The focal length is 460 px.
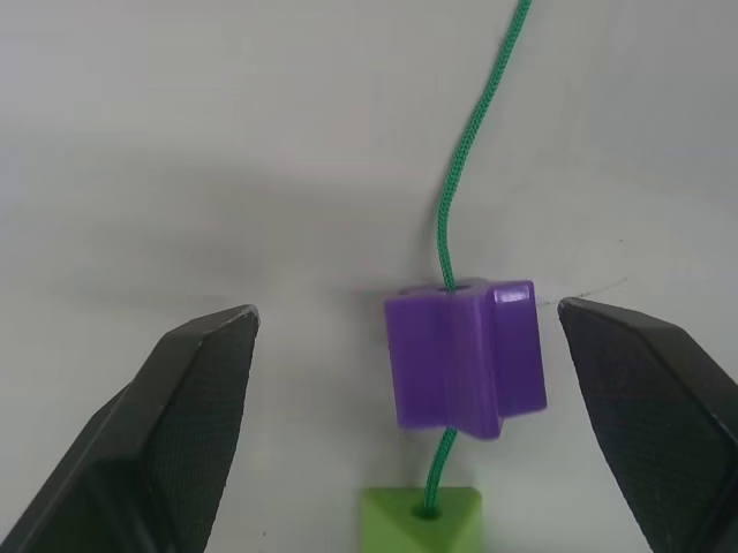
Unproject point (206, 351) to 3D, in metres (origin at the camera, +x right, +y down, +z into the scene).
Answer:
(-0.026, 0.012, 0.073)

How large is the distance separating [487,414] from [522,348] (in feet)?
0.052

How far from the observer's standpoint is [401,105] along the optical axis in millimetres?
116

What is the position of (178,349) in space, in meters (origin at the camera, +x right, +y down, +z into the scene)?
(-0.030, 0.012, 0.071)

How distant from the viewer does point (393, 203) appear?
11.5cm

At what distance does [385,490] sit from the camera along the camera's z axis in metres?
0.116

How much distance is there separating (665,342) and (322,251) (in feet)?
0.244

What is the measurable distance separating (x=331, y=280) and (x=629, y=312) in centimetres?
6.5

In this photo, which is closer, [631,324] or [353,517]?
[631,324]

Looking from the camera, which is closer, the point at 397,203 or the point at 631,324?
the point at 631,324

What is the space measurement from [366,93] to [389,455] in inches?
3.64

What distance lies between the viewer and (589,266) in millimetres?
122

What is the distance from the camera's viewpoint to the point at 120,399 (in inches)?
2.48

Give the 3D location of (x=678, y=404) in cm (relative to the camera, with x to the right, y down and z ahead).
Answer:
(4.5, 1.9, 6.4)

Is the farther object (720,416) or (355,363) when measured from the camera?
(355,363)

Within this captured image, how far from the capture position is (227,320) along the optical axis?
0.083m

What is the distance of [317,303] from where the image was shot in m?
0.114

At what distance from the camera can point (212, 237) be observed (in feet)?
0.363

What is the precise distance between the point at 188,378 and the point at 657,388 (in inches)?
2.78

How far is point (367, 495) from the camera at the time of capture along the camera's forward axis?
0.374ft

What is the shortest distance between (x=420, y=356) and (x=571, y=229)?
5.8cm
